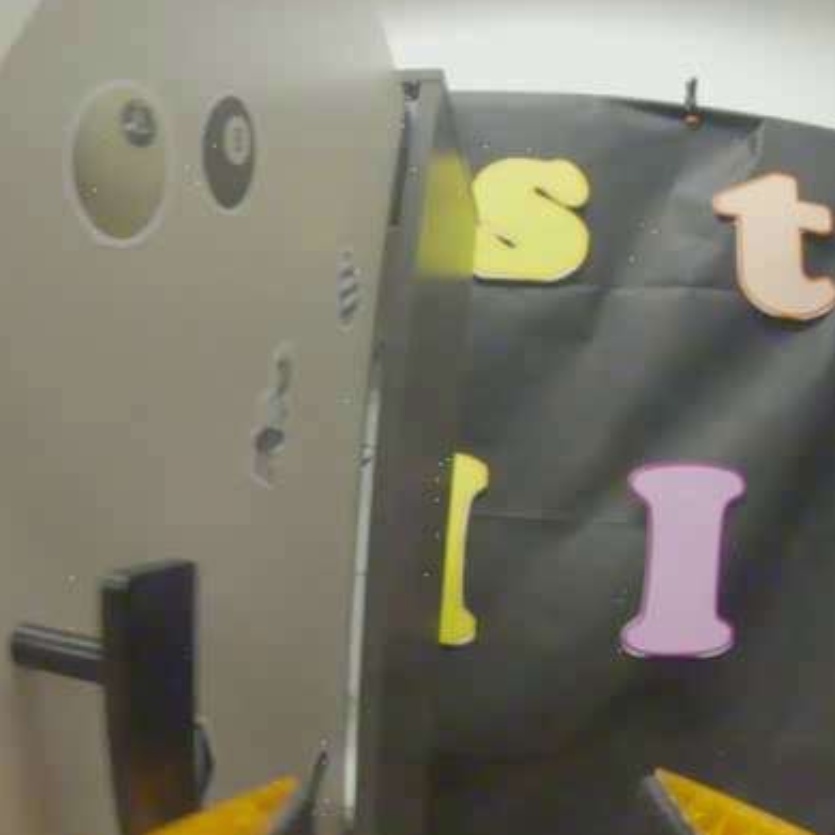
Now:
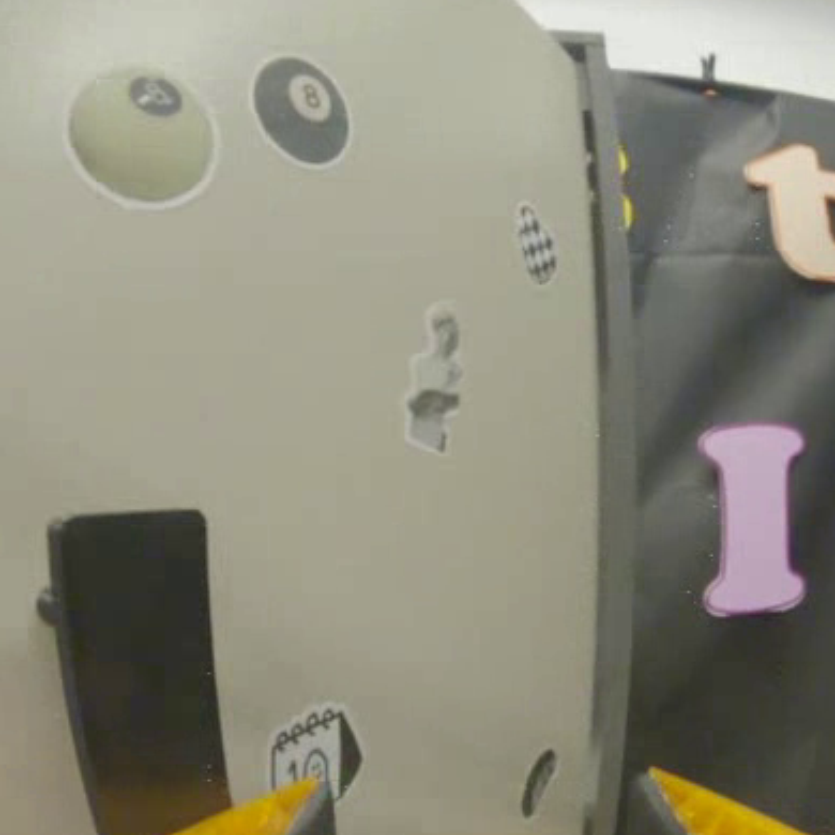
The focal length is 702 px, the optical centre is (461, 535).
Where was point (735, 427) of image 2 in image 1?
[670, 465]
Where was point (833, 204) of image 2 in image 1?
[810, 237]
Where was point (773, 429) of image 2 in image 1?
[712, 470]
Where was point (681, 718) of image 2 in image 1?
[587, 755]
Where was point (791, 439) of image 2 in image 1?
[730, 482]
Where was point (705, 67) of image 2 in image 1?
[687, 91]
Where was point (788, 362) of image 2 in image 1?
[741, 402]
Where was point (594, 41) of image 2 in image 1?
[429, 79]
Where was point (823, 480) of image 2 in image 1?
[766, 527]
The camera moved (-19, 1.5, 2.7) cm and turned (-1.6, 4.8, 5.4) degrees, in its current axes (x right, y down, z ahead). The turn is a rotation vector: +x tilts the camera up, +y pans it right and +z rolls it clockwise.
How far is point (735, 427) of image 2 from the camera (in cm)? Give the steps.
Match in image 1: (670, 465)
Lens distortion: too large to triangulate
Depth by eye ~ 95.7 cm
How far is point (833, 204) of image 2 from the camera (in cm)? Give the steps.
Match in image 1: (810, 237)
Lens distortion: too large to triangulate
Depth by eye ~ 89.9 cm
